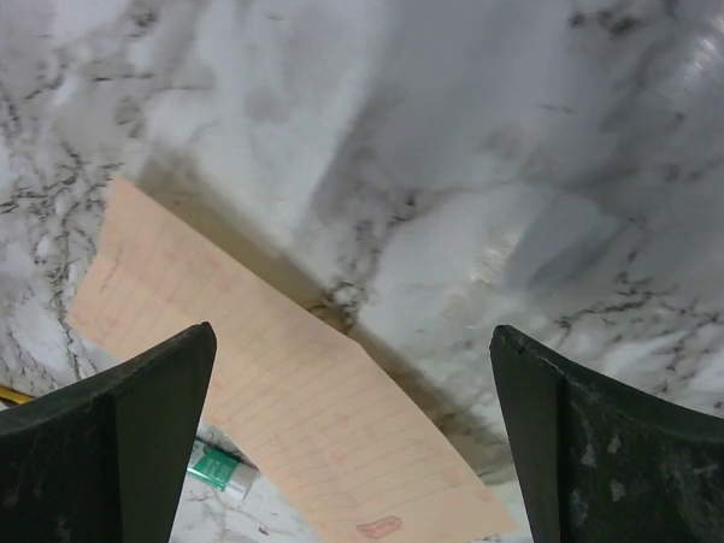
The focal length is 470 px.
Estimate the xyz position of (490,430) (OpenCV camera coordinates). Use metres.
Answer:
(0.056, 0.069, 0.202)

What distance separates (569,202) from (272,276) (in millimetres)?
115

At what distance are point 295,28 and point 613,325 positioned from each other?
0.445ft

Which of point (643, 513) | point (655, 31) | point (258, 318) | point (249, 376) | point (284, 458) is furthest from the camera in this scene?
point (284, 458)

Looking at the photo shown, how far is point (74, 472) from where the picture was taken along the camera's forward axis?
0.263ft

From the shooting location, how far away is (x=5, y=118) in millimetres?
194

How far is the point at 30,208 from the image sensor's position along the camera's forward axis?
0.727 ft

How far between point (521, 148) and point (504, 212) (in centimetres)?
2.1

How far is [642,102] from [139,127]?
163 millimetres

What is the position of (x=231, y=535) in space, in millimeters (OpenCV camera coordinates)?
(-104, 211, 374)

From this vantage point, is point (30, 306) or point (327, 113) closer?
point (327, 113)

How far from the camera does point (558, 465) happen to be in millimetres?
96

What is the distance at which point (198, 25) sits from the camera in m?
0.14

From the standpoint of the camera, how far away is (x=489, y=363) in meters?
0.18

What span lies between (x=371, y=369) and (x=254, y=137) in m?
0.10

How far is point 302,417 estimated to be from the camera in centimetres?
24.1

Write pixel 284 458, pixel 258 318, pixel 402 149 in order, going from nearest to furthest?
1. pixel 402 149
2. pixel 258 318
3. pixel 284 458

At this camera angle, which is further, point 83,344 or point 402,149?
point 83,344

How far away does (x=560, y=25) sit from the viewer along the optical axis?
0.11m

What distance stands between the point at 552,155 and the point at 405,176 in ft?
0.14

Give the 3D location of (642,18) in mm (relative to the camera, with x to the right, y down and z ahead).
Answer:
(64, -58, 106)

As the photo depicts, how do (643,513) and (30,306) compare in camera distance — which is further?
(30,306)

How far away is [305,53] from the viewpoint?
0.452ft
